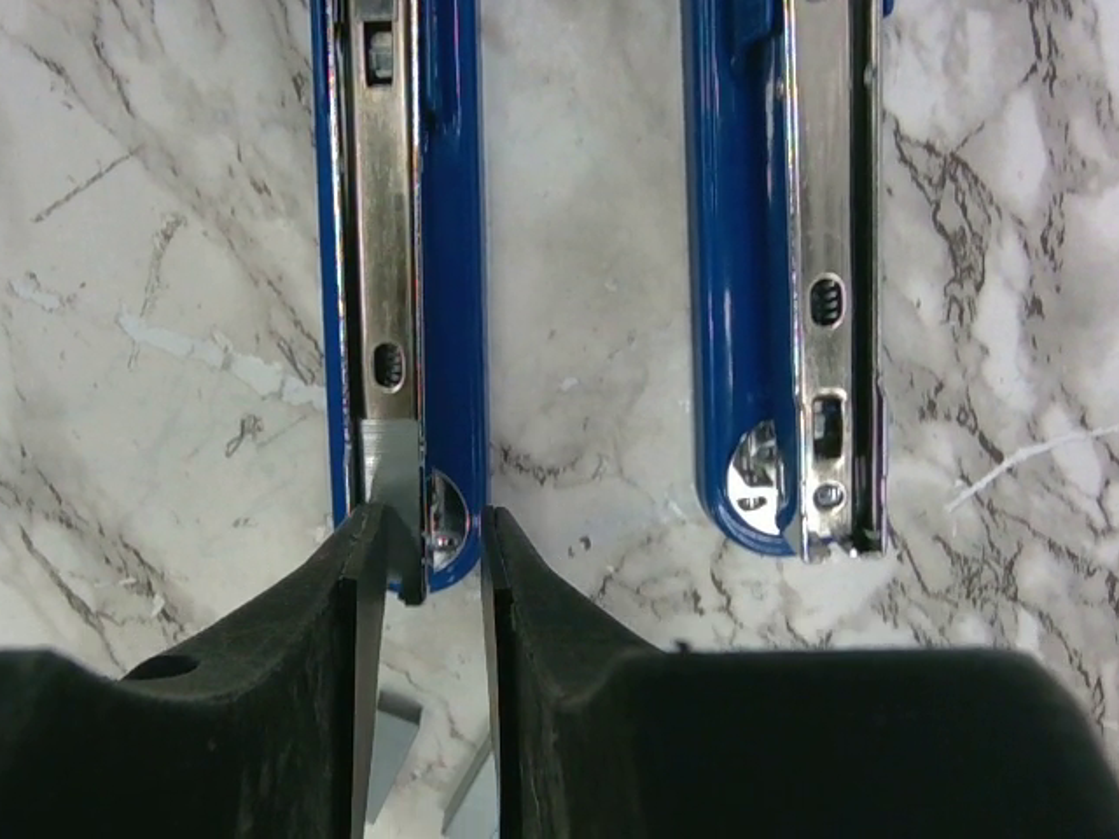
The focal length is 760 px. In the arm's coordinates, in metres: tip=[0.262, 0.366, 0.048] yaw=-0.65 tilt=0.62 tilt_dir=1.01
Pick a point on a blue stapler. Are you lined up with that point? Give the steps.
Blue stapler: at (782, 53)
Spot straight below the gripper: (443, 497)
Gap right in the picture ≈ 0.060 m
Gap up in the picture ≈ 0.083 m
Picture right, in the arm's axes = (cos(yaw), sin(yaw)) = (cos(-0.65), sin(-0.65)) = (0.796, -0.605)
Picture up, in the arm's axes = (-sin(yaw), cos(yaw)) = (0.605, 0.796)
Move = gap right · picture right + gap up · picture up = 0.060 · (0.796, -0.605) + 0.083 · (0.605, 0.796) = (0.098, 0.030) m
Goal = tip + move = (0.262, 0.366) + (0.098, 0.030) = (0.360, 0.396) m
Distance to move = √(0.098² + 0.030²) = 0.102 m
Lined up (within 0.02 m)? 0.102 ≥ 0.02, so no
